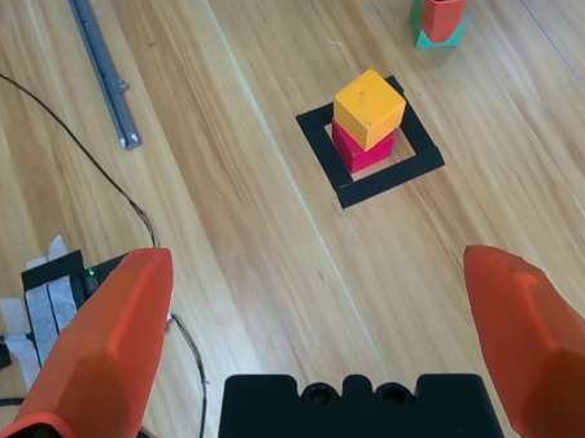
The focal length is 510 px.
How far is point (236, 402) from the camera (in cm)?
7.8
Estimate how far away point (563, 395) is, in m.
0.101
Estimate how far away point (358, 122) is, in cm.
38.9
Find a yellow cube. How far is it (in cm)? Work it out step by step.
Location: (370, 108)
Endpoints: (345, 130), (392, 87)
Span in pixels = sqrt((392 - 345)**2 + (130 - 87)**2) = 64 px
Real span ~ 4.9 cm
Depth = focal length * real span / span in pixels = 510 * 4.9 / 64 = 39.0 cm
